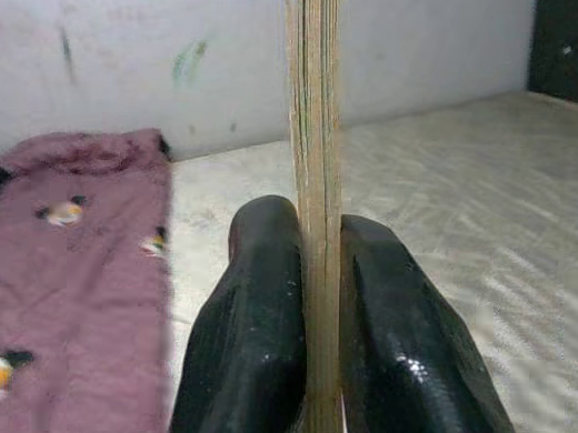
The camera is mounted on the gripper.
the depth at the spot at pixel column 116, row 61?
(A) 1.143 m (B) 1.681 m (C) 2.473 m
(A) 1.143 m

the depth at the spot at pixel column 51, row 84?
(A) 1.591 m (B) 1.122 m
(B) 1.122 m

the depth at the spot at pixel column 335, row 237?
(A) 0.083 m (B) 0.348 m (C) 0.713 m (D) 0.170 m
(A) 0.083 m

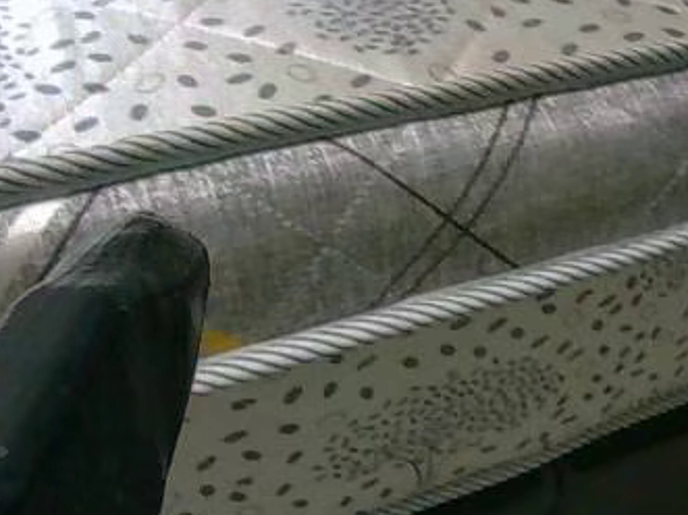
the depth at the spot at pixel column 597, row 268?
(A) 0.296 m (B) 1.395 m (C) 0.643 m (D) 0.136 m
(A) 0.296 m

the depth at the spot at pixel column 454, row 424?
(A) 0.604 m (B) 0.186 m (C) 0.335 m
(C) 0.335 m

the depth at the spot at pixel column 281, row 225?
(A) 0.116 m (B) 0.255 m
(B) 0.255 m

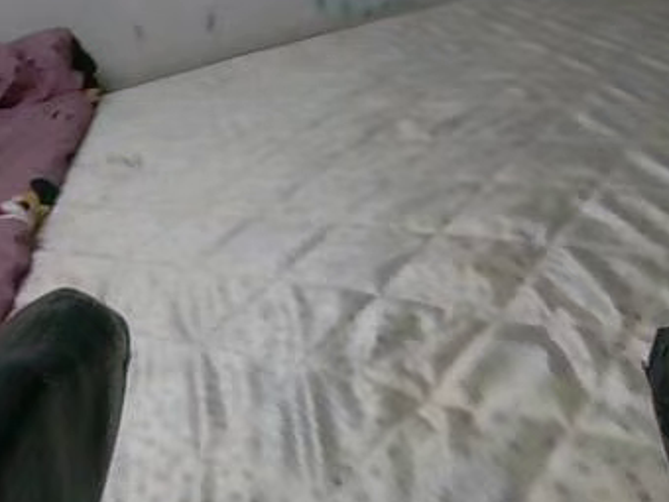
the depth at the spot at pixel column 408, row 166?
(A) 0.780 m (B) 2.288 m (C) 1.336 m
(A) 0.780 m

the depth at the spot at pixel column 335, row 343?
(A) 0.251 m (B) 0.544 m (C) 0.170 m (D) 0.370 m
(B) 0.544 m

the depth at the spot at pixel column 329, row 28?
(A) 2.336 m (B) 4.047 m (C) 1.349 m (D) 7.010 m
(C) 1.349 m

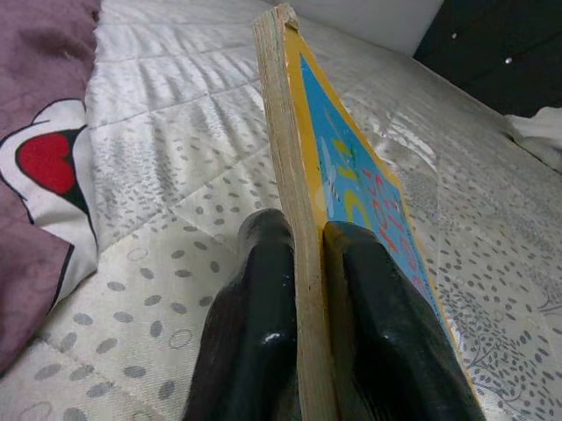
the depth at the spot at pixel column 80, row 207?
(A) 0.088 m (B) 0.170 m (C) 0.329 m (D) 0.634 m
(B) 0.170 m

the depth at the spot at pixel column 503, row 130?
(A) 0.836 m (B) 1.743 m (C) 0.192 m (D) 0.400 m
(A) 0.836 m

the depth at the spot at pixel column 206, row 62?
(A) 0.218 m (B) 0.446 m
(B) 0.446 m

